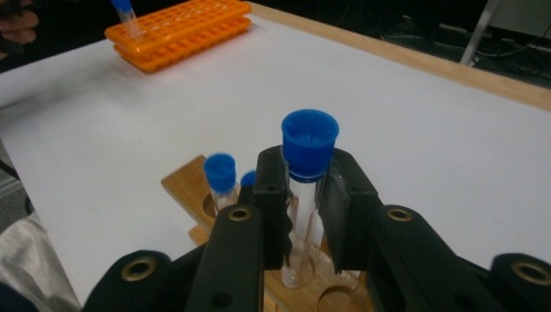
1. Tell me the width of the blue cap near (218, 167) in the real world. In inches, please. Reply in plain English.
It measures about 0.6 inches.
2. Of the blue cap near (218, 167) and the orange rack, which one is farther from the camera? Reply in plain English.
I'd go with the orange rack.
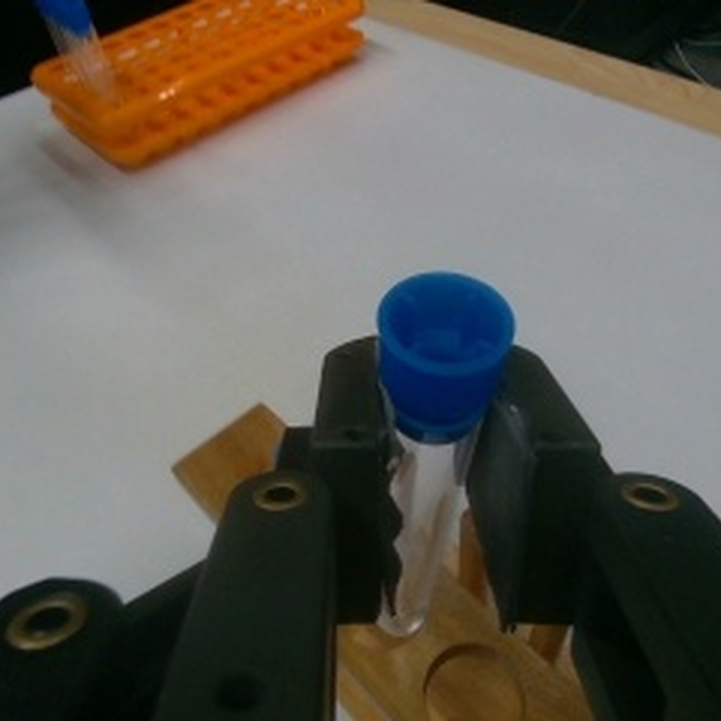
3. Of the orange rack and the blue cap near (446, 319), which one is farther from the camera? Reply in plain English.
I'd go with the orange rack.
